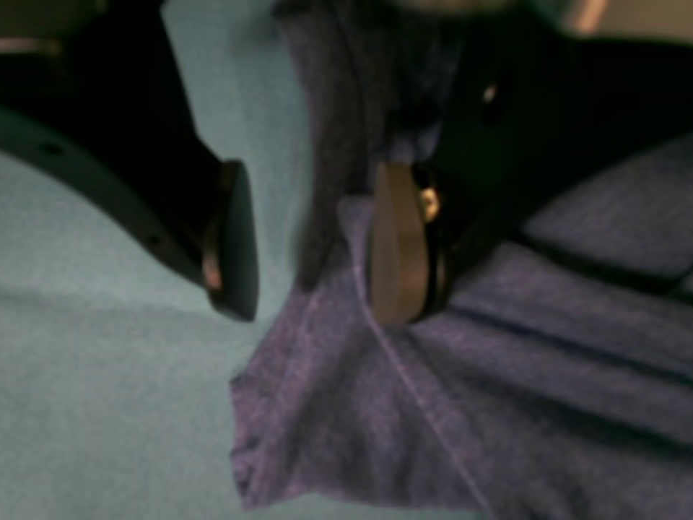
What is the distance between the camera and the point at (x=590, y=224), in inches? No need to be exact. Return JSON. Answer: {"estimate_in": 5}
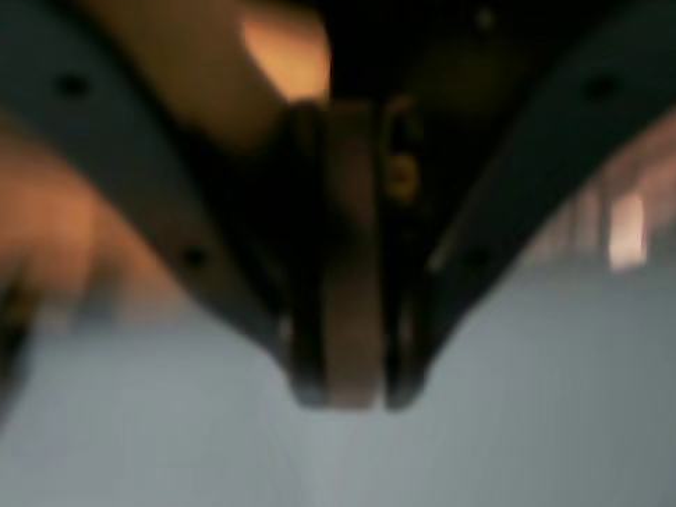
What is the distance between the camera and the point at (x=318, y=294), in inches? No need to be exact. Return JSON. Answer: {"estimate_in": 4}
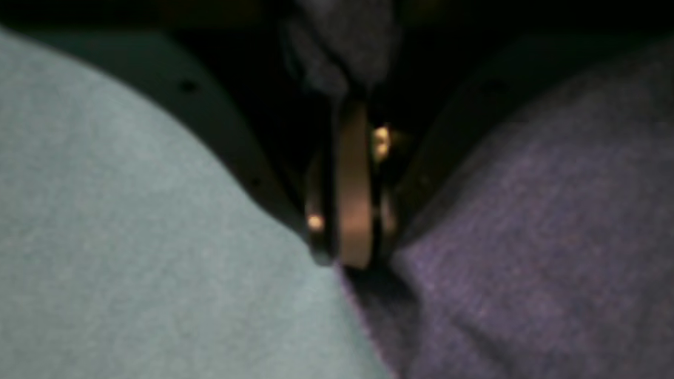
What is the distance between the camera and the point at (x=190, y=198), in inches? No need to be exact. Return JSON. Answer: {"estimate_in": 4}
